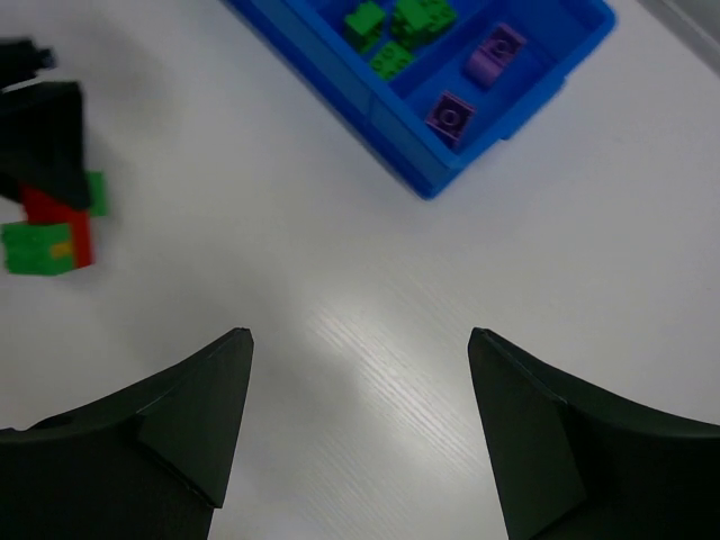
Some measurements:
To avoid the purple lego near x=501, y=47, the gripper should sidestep left.
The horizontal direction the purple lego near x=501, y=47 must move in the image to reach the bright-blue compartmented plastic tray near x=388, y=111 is left.
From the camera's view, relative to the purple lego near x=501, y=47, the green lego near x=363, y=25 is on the left.
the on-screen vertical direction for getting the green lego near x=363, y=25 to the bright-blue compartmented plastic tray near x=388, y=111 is down
